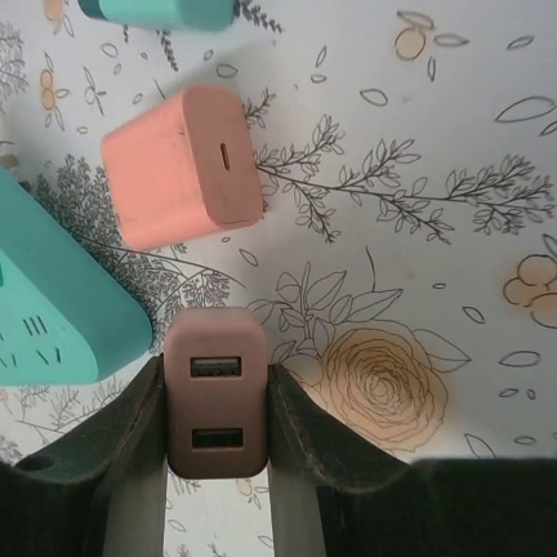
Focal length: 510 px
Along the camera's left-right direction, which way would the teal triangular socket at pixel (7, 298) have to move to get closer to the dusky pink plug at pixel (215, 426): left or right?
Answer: Right.
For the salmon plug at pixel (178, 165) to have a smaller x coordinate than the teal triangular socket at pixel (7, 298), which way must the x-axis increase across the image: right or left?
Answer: Left.
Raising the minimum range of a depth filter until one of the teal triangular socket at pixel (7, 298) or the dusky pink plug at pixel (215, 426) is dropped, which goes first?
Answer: The dusky pink plug.
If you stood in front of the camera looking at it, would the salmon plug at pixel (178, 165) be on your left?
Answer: No.
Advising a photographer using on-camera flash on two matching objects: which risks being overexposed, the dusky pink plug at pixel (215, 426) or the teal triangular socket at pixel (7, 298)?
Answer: The dusky pink plug.
